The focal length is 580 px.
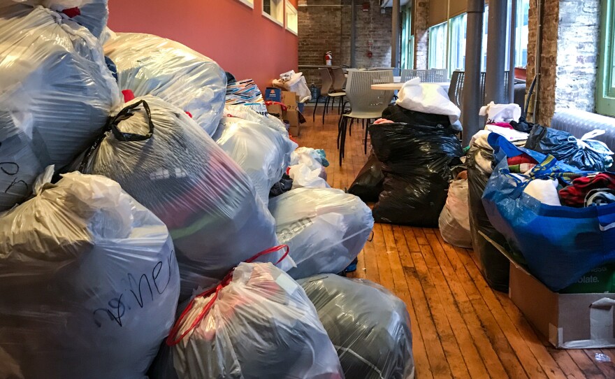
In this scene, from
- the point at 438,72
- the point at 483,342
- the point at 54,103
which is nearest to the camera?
the point at 54,103

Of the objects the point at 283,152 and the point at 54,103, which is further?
the point at 283,152

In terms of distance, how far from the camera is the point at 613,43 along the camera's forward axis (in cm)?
353

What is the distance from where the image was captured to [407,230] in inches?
130

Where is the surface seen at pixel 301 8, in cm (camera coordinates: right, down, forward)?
(-14, -415, 1335)

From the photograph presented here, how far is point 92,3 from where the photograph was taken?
141 centimetres

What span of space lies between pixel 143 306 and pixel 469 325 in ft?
4.59

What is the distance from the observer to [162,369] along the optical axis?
1209 mm

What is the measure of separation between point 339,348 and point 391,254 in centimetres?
141

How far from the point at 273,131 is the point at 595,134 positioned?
136 cm

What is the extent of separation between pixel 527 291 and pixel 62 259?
66.5 inches

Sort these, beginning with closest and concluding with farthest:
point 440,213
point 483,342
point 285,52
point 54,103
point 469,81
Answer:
1. point 54,103
2. point 483,342
3. point 440,213
4. point 469,81
5. point 285,52

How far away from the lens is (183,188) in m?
1.25

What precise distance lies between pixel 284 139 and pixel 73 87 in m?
1.07

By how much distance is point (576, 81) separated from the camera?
3.70 meters

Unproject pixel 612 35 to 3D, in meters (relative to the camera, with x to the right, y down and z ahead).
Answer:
(1.85, -0.93, 3.54)

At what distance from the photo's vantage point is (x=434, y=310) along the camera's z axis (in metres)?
2.24

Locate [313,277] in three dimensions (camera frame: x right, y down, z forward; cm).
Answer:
(2, 26, 175)

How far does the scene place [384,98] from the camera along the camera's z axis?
18.0ft

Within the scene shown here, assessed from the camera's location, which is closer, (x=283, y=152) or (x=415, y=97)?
(x=283, y=152)

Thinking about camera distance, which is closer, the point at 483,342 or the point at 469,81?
the point at 483,342

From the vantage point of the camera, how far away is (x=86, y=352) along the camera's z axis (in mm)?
1010

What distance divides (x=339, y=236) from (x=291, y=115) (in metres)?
5.25
